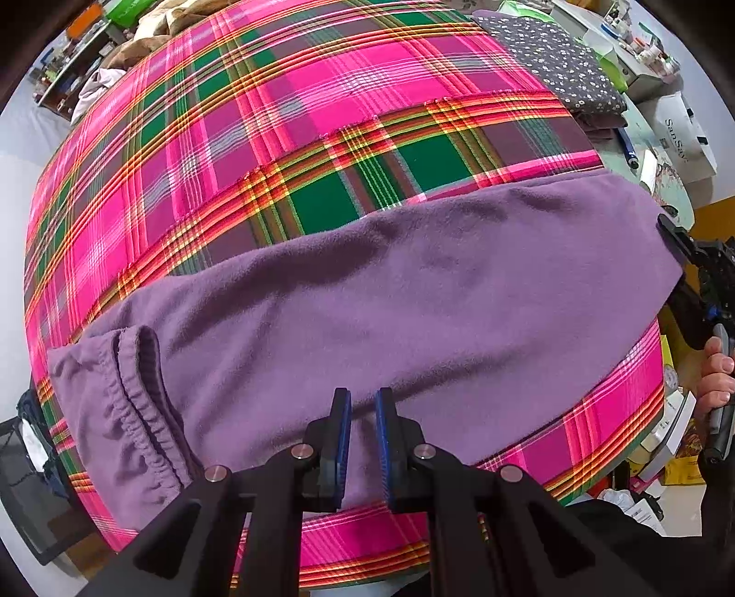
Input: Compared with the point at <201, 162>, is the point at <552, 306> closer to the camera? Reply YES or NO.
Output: YES
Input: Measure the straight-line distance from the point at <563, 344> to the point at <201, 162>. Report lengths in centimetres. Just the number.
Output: 28.0
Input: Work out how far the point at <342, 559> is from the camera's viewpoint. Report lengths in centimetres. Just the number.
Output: 14.7
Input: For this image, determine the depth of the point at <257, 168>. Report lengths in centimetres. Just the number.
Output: 16.2
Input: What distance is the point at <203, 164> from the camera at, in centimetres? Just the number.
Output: 16.6
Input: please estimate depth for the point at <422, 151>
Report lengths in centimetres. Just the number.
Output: 15.4
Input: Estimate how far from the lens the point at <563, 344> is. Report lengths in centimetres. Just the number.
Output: 13.4
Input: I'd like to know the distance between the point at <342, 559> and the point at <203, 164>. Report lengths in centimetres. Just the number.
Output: 31.0
